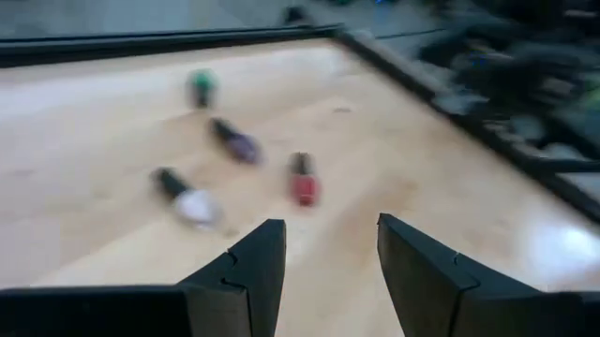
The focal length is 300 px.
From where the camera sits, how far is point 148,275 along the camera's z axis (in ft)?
0.642

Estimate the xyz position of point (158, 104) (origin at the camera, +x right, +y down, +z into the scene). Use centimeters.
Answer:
(-14.9, -7.0, 31.3)

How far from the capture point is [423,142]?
0.497 m

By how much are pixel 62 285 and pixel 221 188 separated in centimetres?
12.7

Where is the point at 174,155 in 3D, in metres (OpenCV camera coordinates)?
(-0.115, -0.015, 0.274)

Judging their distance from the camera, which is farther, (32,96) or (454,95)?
(454,95)

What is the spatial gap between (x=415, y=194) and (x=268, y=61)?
0.300m

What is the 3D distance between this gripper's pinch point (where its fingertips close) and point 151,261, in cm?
15.1

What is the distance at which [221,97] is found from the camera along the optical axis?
0.365 meters

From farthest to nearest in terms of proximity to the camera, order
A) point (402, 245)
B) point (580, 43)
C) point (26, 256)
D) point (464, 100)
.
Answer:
point (464, 100), point (580, 43), point (26, 256), point (402, 245)

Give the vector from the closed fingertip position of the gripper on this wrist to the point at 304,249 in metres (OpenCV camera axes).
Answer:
(-0.009, 0.047, 0.149)

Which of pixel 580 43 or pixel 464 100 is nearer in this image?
pixel 580 43

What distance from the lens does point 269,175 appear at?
0.998 ft

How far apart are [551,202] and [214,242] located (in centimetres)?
59.2

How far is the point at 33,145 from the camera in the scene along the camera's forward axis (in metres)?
0.227

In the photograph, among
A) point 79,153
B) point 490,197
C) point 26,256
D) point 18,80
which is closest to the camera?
point 26,256

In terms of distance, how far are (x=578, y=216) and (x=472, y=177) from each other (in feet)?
0.790

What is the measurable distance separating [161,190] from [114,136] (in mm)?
72

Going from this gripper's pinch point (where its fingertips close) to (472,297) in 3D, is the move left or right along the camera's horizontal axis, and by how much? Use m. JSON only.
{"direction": "right", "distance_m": 0.022}

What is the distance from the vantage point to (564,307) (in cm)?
3.8

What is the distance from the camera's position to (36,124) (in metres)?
0.241

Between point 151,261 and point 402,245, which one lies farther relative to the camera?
point 151,261

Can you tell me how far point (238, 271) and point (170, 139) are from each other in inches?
9.99

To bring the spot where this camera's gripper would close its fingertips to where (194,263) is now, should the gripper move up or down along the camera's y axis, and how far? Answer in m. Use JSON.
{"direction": "down", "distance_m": 0.046}

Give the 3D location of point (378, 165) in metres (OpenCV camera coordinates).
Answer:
(0.099, -0.009, 0.398)

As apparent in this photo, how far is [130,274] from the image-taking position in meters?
0.192

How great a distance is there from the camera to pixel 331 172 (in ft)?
1.140
